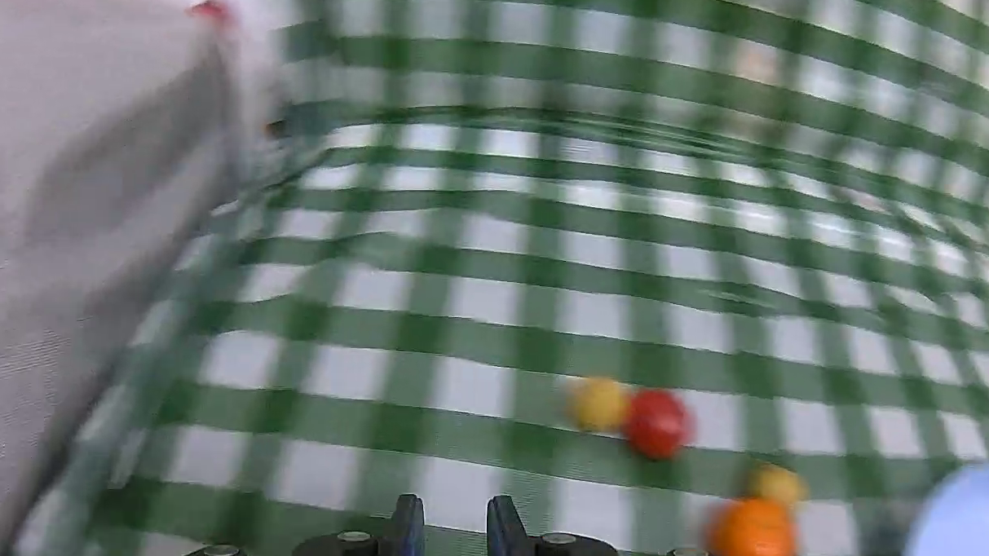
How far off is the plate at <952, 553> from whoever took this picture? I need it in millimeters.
~227 mm
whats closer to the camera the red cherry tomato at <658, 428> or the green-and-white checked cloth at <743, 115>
The red cherry tomato
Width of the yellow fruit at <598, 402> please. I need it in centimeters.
~2.7 cm
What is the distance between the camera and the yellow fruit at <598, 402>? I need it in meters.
~0.275 m
